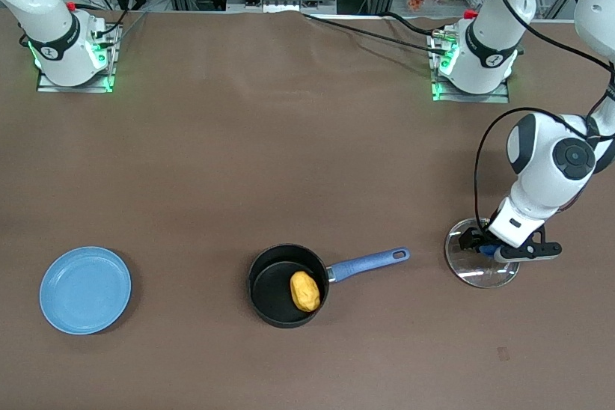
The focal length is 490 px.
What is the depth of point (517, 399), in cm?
101.0
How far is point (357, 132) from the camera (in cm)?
121.1
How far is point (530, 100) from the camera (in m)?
1.242
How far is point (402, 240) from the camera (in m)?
1.125
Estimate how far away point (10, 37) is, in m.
1.299
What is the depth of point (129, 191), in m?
1.164
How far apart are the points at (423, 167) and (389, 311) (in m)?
0.373
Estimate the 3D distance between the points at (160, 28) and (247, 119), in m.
0.379
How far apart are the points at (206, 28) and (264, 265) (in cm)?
68.2
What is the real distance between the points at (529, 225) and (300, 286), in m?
0.444
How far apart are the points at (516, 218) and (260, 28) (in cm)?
83.5
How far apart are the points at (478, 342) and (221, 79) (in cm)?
88.0
